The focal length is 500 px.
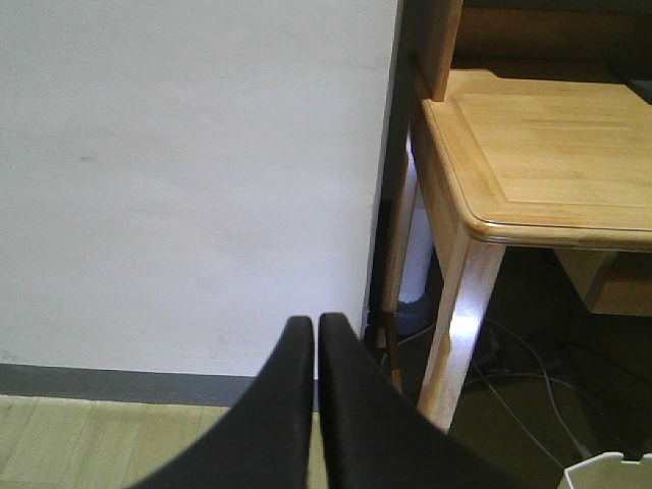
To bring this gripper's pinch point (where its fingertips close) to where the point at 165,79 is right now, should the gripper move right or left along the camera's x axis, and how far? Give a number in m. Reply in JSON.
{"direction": "left", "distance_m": 0.212}

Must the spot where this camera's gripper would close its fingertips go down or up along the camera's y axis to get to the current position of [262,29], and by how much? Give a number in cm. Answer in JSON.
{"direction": "up", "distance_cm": 28.7}

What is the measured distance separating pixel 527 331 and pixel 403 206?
0.603 metres

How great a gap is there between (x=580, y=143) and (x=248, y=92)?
1.444 feet

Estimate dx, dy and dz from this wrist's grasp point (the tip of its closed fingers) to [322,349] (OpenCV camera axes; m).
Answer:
(0.001, -0.005, -0.021)

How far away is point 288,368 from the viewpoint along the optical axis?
0.090 metres

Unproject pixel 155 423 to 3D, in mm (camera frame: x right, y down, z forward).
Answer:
(-345, 434, 1095)

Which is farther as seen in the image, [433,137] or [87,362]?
[87,362]

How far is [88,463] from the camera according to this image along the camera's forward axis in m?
1.020

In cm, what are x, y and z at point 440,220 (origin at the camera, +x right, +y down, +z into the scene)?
(15.6, -0.3, 62.6)

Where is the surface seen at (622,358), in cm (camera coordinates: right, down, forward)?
(79.5, 35.0, 131.0)

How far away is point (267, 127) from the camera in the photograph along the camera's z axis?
0.751 meters

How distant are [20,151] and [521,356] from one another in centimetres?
121.0

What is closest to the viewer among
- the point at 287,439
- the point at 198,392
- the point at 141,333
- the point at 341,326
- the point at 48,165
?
the point at 287,439

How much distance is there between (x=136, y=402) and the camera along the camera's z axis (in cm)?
113.3

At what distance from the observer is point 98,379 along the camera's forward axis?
43.52 inches

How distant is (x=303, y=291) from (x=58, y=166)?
46.3cm

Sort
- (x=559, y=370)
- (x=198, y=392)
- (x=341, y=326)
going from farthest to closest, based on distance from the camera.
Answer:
(x=559, y=370), (x=198, y=392), (x=341, y=326)

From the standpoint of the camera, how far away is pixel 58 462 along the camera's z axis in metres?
1.023

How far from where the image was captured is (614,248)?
1.571 feet

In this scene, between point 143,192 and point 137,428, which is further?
point 137,428

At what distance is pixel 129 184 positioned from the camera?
0.820 metres

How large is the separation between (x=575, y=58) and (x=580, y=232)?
1.775 ft

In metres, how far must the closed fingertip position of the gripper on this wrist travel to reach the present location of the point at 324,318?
0.013

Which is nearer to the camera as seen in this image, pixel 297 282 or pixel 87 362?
pixel 297 282

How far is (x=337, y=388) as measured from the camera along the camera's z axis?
8.5cm

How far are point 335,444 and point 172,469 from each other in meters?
0.024
